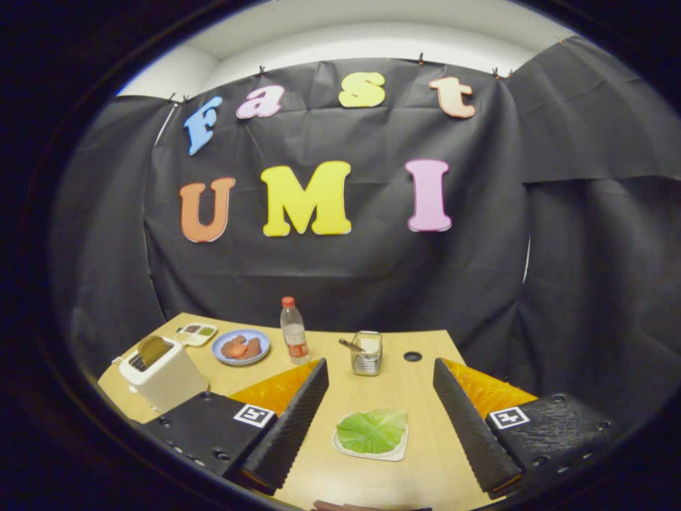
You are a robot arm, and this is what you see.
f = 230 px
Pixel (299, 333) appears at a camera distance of 57.4 centimeters.
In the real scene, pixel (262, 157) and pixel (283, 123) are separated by 19.1 centimeters, point to point.
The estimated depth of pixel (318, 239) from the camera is 87.0 centimeters.
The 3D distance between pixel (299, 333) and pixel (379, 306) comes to 41.4 centimeters.
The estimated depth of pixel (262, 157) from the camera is 83.1 centimeters.
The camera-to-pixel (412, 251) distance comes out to 82.3 centimeters.
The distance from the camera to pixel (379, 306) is 88.8 centimeters.
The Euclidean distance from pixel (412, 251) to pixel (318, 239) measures 36.0 centimeters.
